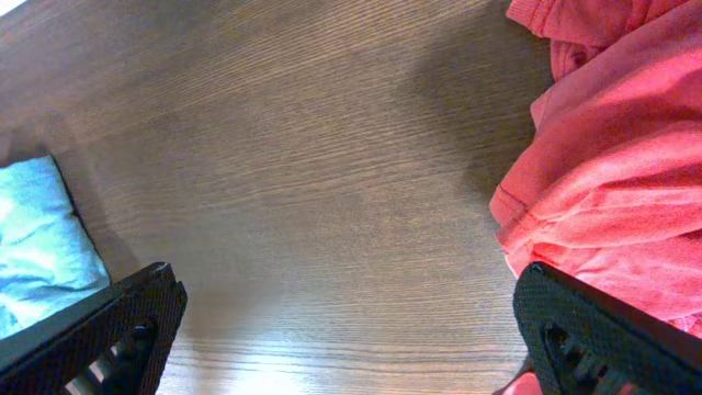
- Would you say the spot at pixel x=535, y=153 sits under 40 cm away from the camera? True or false?
- True
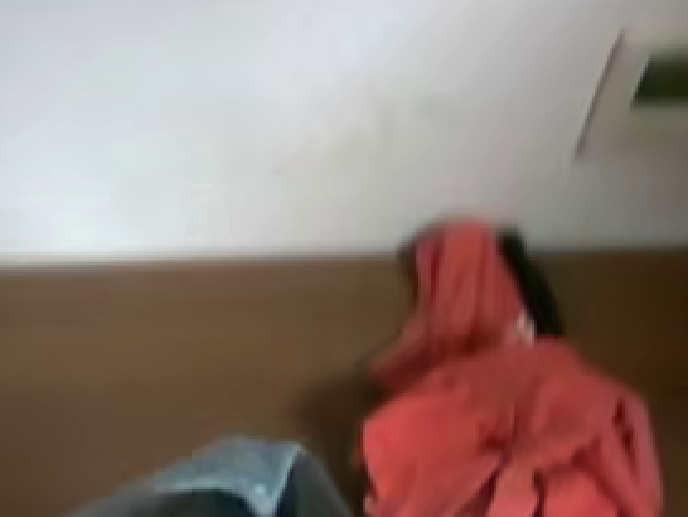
- Would you say the spot at pixel x=207, y=142 sits under 60 cm away from the camera? True or false?
- False
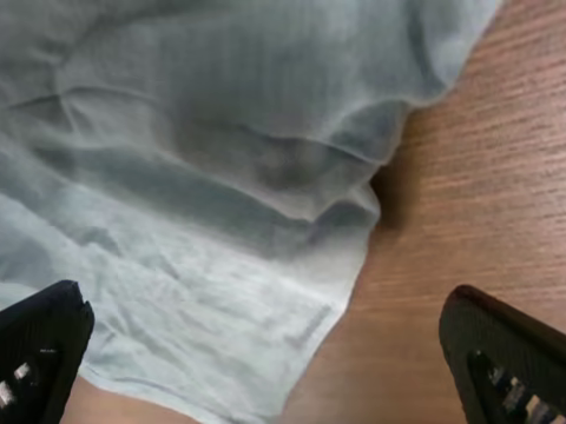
- Would you say the spot at pixel x=347, y=237 sits under 20 cm away from the camera? True or false?
- True
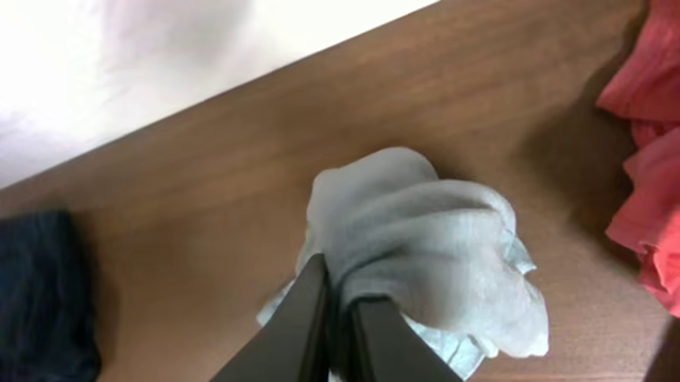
- Would you say the spot at pixel x=588, y=121 sits under 70 cm away from the camera? True or false?
- True
